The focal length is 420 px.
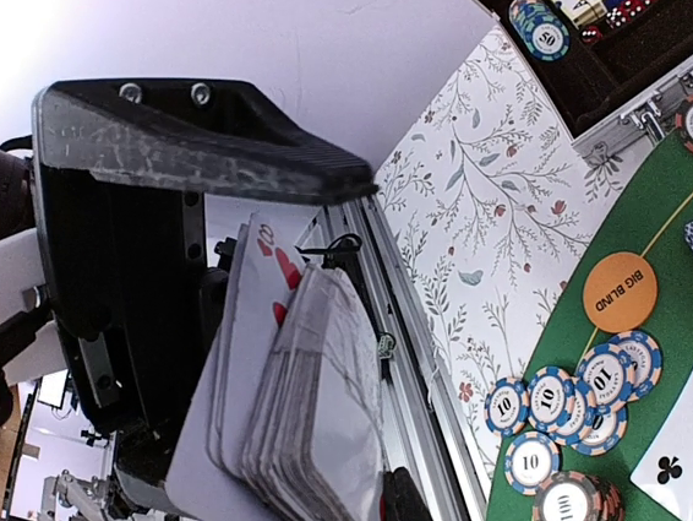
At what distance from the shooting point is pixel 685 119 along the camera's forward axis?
17.8 centimetres

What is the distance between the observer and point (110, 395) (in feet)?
0.411

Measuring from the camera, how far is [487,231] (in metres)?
0.325

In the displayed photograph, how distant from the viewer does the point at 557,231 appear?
265 mm

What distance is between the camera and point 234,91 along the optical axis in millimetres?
109

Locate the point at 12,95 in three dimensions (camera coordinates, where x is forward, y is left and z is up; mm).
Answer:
(418, 462, 231)

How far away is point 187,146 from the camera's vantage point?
6.9cm

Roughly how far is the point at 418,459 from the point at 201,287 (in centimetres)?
24.3

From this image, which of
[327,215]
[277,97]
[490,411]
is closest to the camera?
[490,411]

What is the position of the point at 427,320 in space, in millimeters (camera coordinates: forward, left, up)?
(348, -69, -51)

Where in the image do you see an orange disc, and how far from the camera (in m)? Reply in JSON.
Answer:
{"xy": [620, 291], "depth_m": 0.206}

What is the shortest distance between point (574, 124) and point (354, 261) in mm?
287

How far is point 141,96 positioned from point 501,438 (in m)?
0.266

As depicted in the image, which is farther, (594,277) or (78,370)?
(594,277)

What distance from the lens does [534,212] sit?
288 millimetres

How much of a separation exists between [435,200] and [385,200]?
0.092 m

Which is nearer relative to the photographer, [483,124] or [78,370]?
[78,370]

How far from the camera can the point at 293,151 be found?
0.238 ft
